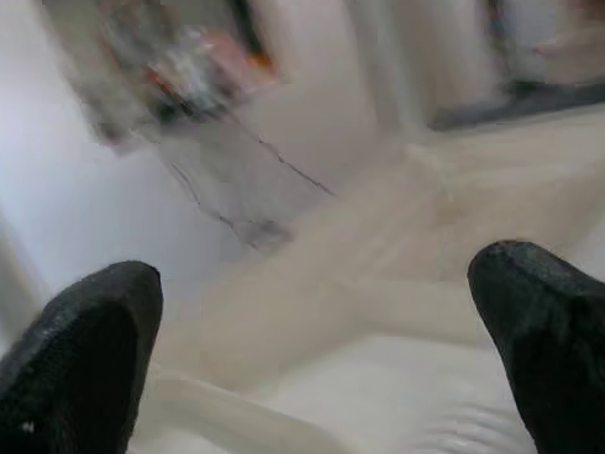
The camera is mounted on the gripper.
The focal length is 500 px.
- farther object (the surface at (563, 350) | the surface at (488, 325)): The surface at (488, 325)
- nearer of the surface at (51, 328) and the surface at (263, 268): The surface at (51, 328)
- the surface at (347, 326) depth estimate: 35.7 cm
